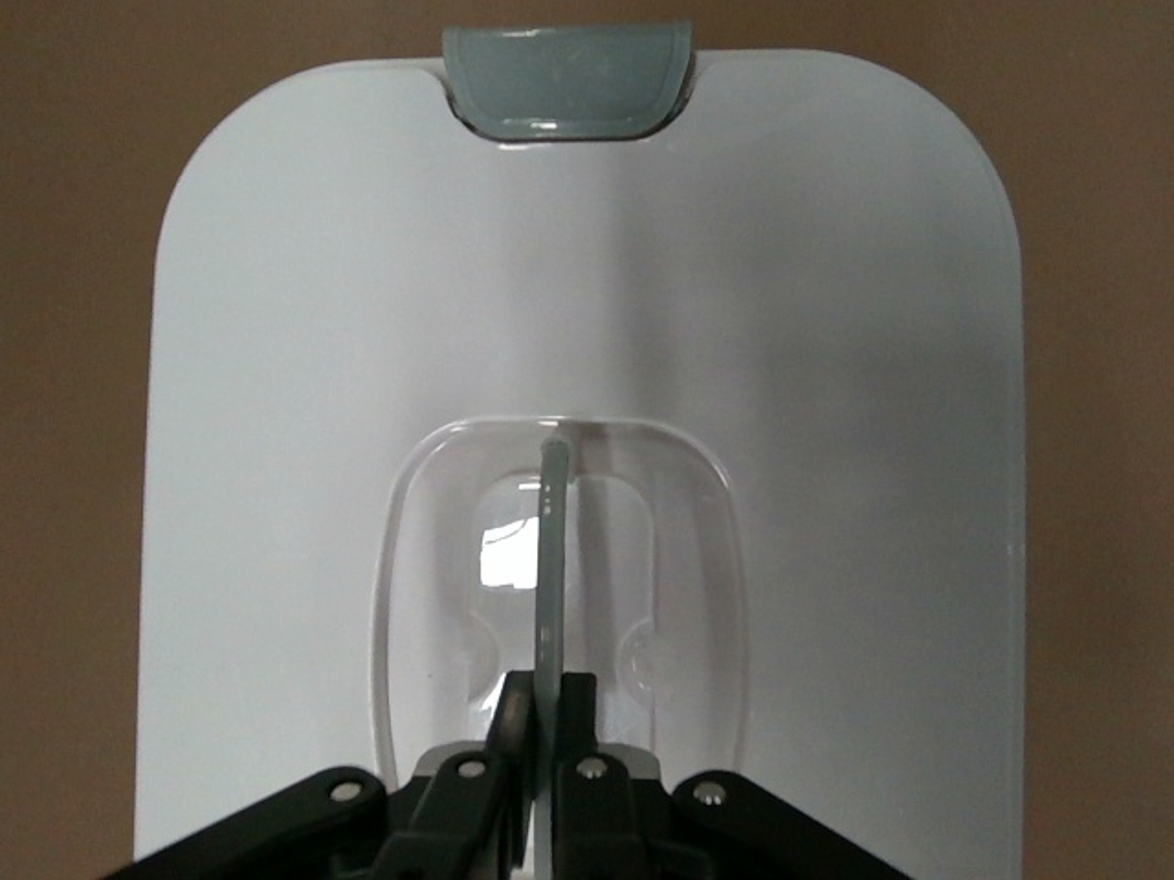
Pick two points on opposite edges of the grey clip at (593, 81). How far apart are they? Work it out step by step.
Actual span ~ 8.6 cm
Edges: (451, 85), (687, 79)
Span in the image = sqrt((687 - 451)**2 + (85 - 79)**2) = 236 px
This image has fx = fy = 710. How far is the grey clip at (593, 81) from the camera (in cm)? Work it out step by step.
Depth = focal length * actual span / span in the image = 710 * 8.6 / 236 = 25.9 cm
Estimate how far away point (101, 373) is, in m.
0.36
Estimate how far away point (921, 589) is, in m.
0.25
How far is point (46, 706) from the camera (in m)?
0.36
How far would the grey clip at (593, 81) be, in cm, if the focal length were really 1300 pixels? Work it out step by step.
Depth = focal length * actual span / span in the image = 1300 * 8.6 / 236 = 47.4 cm
